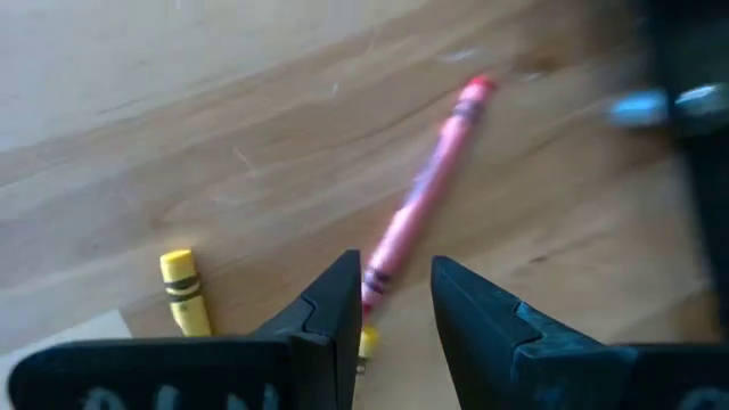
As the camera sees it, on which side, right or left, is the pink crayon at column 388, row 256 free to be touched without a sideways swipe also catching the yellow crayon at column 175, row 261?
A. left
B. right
B
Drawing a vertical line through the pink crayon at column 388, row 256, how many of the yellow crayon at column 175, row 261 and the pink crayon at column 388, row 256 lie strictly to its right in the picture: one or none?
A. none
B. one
A
